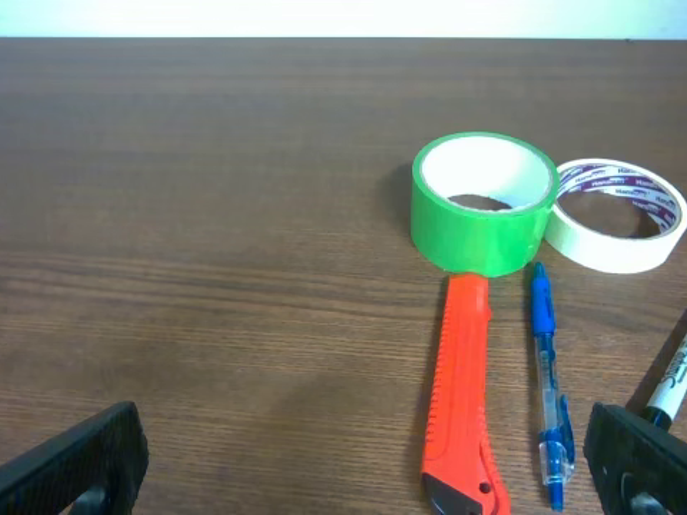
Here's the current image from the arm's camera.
Operator: need width of the green tape roll
In centimetres, please. Return JSON.
Robot: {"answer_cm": 8.1}
Operator: How far does the camera sit from the blue pen in centimetres? Return JSON.
Robot: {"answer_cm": 21.6}
Operator: If I'm looking through this camera, how far away is the green tape roll in centimetres? Return JSON.
Robot: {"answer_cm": 27.2}
